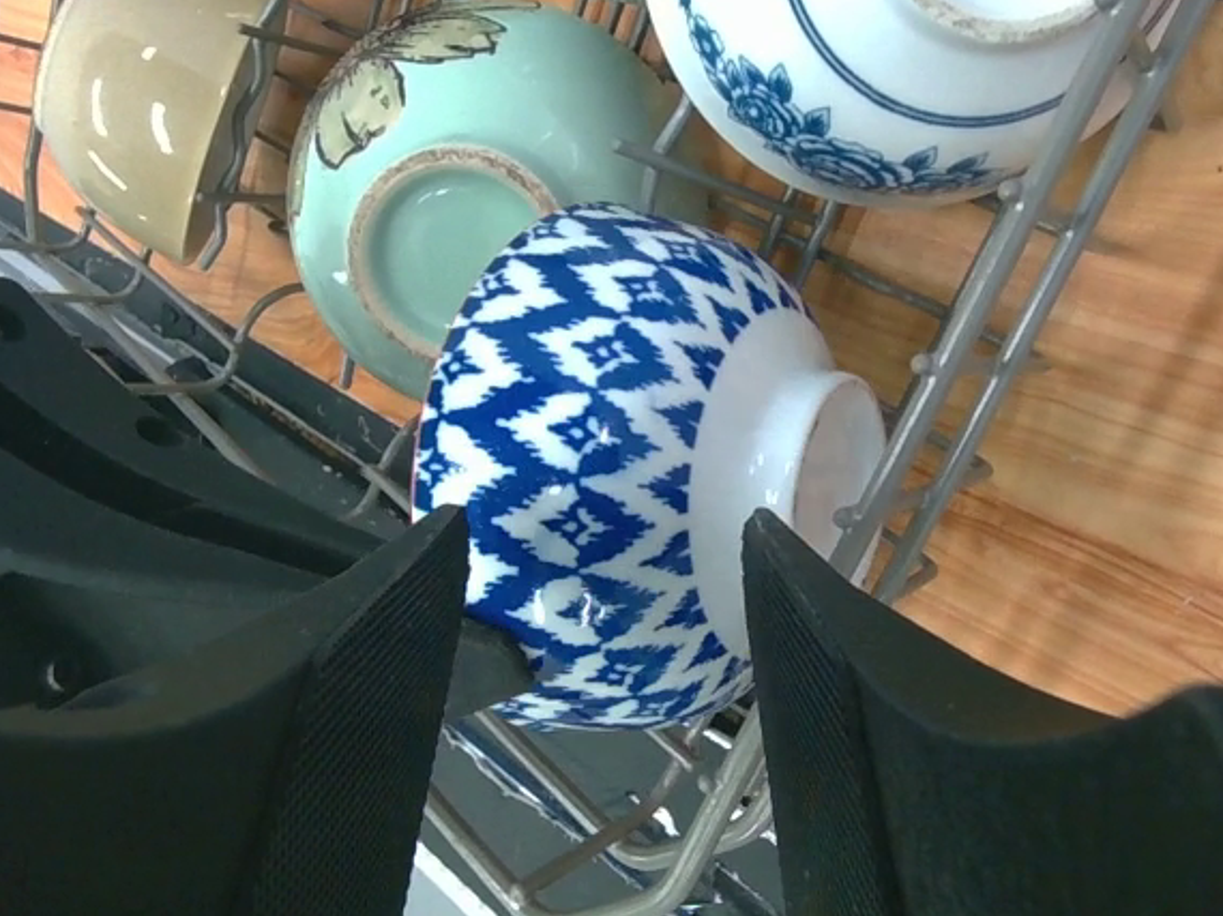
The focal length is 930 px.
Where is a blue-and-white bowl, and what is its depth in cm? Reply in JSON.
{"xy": [644, 410], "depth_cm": 15.2}
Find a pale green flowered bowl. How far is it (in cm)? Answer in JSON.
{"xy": [475, 110], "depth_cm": 21.2}
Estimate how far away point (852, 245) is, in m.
0.25
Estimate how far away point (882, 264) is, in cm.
24.6
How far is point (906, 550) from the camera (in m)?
0.18
